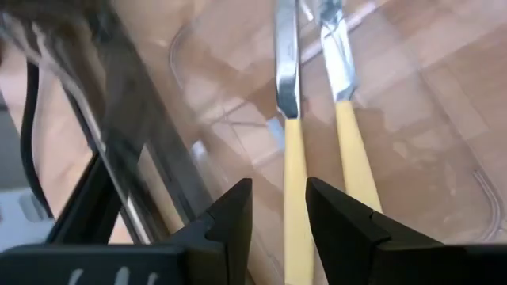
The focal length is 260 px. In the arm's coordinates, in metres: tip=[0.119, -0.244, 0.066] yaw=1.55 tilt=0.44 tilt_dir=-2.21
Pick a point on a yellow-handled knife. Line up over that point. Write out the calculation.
Yellow-handled knife: pixel (292, 171)
Spot straight below the gripper: (310, 161)
Gap right in the image ≈ -0.011 m
Gap up in the image ≈ -0.006 m
Image right, in the arm's axes = (cos(yaw), sin(yaw)) = (cos(1.55), sin(1.55)) = (0.021, 1.000)
Image up, in the arm's axes = (-sin(yaw), cos(yaw)) = (-1.000, 0.021)
Move = gap right * image right + gap up * image up = -0.011 * (0.021, 1.000) + (-0.006) * (-1.000, 0.021) = (0.006, -0.011) m
Goal = tip + move = (0.119, -0.244) + (0.006, -0.011) = (0.125, -0.255) m
Distance to move = sqrt(0.006^2 + (-0.011)^2) = 0.013 m
Lined up to begin with (within 0.02 m)? 0.013 < 0.02, so yes
